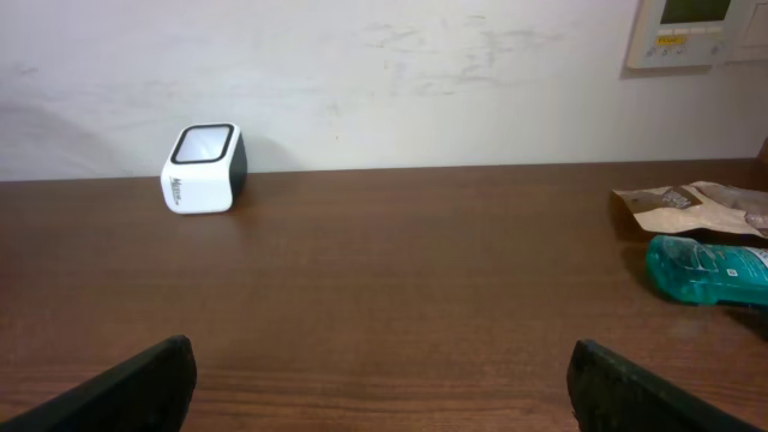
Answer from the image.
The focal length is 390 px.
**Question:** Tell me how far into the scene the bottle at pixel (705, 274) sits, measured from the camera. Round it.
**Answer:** 13 inches

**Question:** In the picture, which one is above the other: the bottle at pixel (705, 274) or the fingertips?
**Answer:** the bottle at pixel (705, 274)

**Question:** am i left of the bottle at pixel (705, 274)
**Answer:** yep

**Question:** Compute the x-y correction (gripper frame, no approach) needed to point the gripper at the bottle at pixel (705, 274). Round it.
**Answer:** 11 inches right, then 4 inches down

